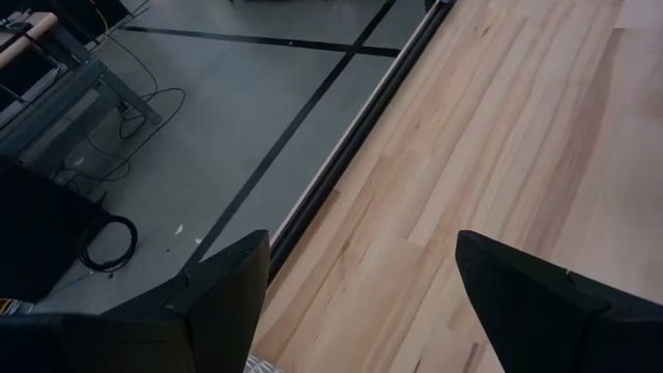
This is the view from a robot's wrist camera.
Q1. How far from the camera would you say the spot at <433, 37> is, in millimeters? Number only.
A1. 591

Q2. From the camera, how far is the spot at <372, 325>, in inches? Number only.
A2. 14.4

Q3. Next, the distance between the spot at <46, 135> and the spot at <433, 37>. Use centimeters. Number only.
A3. 300.6

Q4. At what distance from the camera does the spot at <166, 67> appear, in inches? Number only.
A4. 116.9

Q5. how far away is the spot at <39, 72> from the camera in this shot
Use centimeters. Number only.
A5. 213.7

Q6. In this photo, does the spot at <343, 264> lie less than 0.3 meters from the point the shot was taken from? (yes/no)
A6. no

